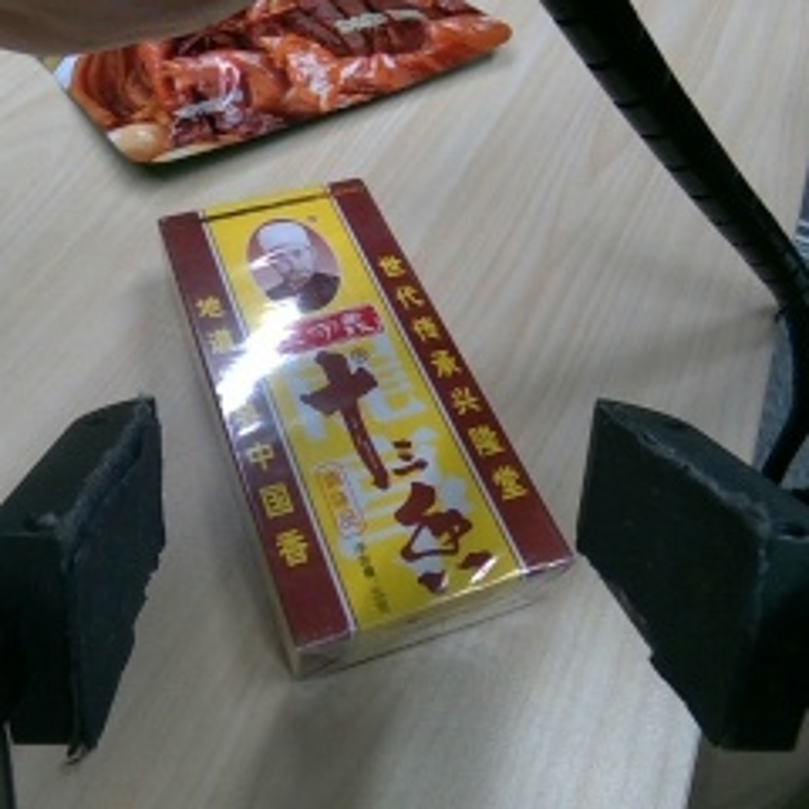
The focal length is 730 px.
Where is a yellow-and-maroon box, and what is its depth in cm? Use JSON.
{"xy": [406, 530], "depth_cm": 14.7}
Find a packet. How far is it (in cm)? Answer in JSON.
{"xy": [183, 96], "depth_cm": 24.7}
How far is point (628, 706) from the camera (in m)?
0.154
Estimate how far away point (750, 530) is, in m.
0.070
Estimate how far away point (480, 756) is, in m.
0.147
